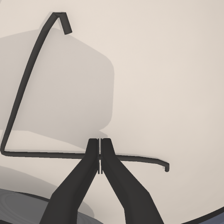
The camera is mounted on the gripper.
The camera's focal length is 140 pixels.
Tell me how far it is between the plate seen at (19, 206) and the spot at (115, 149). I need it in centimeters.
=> Roughly 19.9 cm
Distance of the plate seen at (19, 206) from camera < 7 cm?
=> No
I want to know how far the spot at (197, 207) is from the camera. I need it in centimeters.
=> Roughly 22.8 cm
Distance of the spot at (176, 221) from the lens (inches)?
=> Roughly 10.0 in
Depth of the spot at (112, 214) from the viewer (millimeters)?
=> Roughly 184 mm
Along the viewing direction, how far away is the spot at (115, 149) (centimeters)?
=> Roughly 11.9 cm
